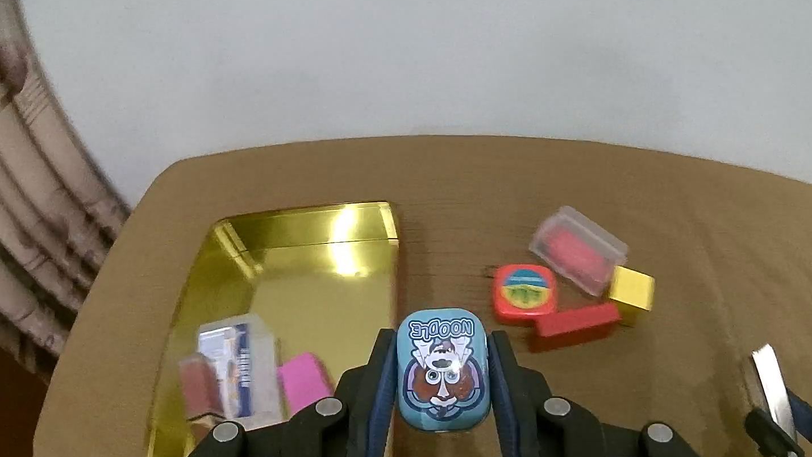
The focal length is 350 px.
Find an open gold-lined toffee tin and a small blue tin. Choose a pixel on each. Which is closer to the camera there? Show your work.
Open gold-lined toffee tin: at (309, 279), depth ~ 29.0 cm
Small blue tin: at (444, 379), depth ~ 9.8 cm
Comparison: 9.8 < 29.0
Closer: small blue tin
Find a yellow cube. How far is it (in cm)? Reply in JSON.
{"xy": [631, 289], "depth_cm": 23.7}
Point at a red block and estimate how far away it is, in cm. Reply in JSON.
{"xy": [576, 333], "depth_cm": 23.1}
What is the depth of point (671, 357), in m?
0.24
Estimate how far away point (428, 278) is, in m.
0.30
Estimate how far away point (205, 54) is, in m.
0.32
